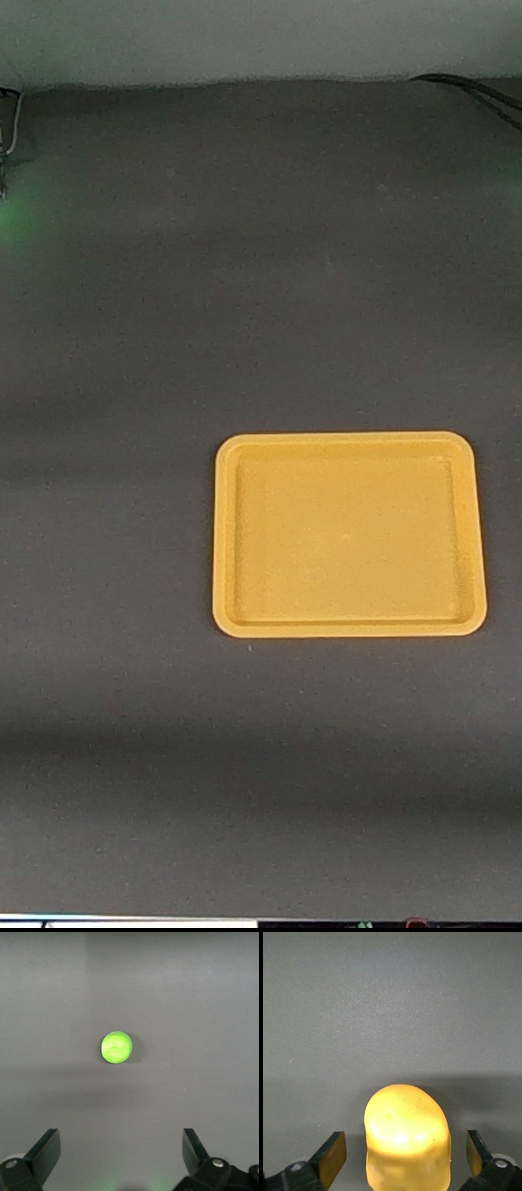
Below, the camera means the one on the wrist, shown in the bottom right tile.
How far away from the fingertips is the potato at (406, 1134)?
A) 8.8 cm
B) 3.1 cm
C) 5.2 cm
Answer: B
